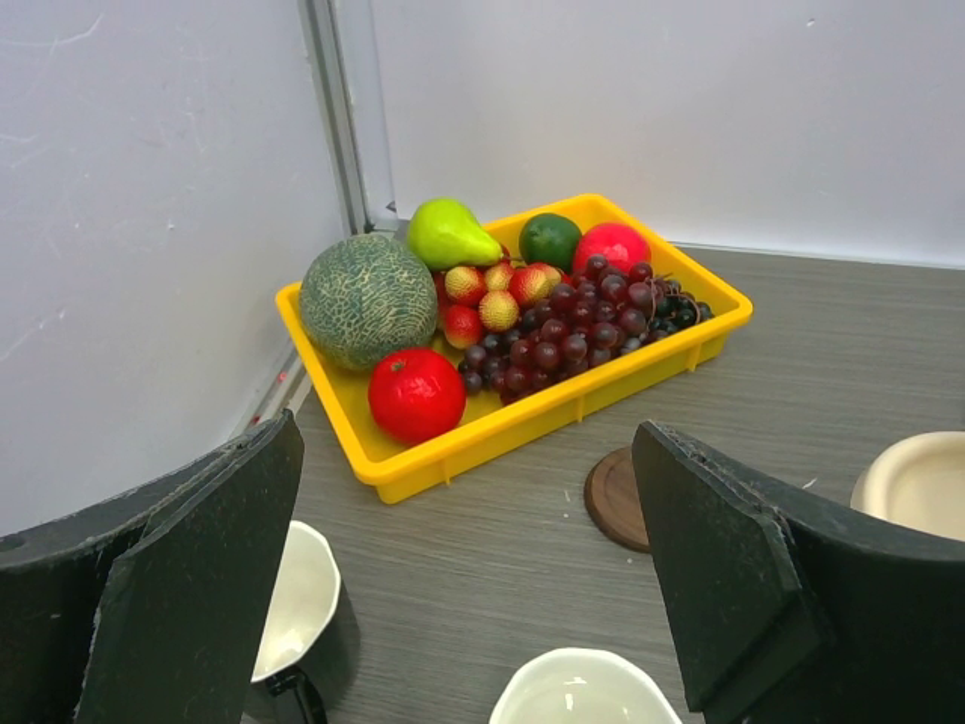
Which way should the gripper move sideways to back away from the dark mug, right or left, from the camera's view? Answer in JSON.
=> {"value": "right"}
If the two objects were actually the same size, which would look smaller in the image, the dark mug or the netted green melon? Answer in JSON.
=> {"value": "the netted green melon"}
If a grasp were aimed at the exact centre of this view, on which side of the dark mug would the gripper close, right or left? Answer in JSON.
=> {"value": "right"}
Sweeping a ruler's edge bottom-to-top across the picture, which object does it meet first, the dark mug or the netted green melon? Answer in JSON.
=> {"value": "the dark mug"}
